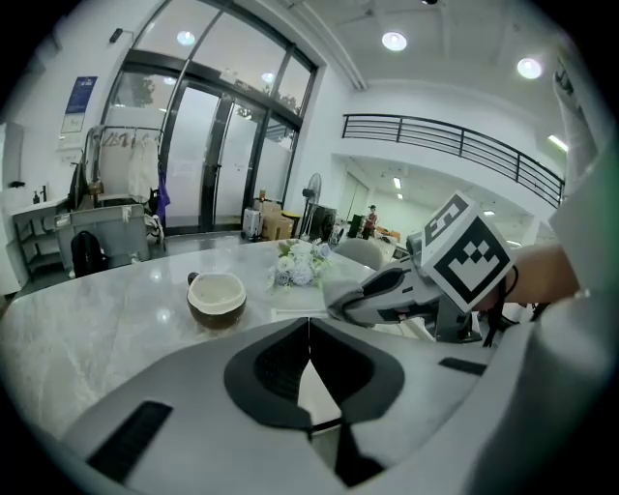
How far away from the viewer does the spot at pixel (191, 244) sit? Approximately 1.92 metres
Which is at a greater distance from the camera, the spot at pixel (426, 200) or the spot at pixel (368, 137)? The spot at pixel (426, 200)
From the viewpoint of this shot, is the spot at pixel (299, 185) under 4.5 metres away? Yes
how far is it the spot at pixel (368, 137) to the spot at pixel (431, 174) Approximately 1.78 metres
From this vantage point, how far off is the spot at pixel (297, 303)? Approximately 0.33 metres
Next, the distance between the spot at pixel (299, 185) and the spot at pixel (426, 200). Approximately 4.34 metres
